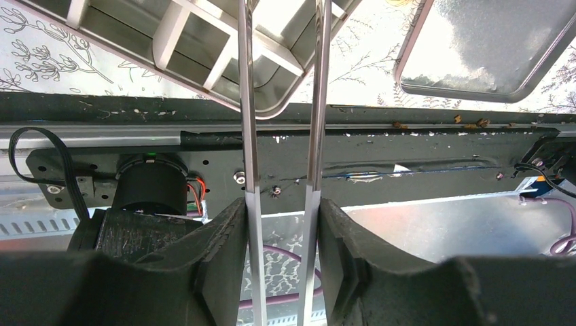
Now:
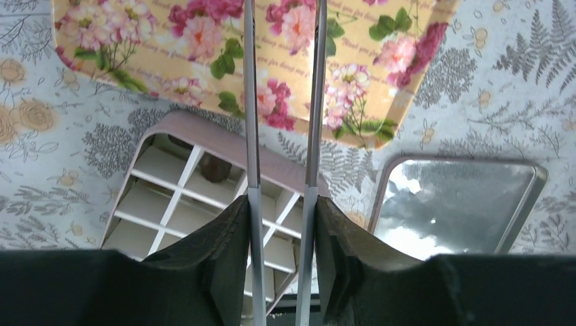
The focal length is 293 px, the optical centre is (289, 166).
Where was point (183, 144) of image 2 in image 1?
out of view
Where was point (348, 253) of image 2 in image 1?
on the gripper
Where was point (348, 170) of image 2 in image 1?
out of view
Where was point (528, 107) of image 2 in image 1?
out of view
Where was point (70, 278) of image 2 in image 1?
on the gripper
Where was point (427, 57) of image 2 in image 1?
out of view
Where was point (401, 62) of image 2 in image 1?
out of view
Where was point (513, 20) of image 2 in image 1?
out of view
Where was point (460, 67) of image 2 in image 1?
out of view
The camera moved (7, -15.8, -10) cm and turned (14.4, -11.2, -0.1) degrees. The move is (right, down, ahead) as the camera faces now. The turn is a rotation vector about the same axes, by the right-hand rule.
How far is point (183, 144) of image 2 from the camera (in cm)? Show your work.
Same point in image 1: out of view, so can't triangulate
Depth ~ 26.3 cm
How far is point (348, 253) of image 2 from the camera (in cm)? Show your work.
Same point in image 1: it moves with the camera, so can't triangulate
Depth ~ 7.6 cm
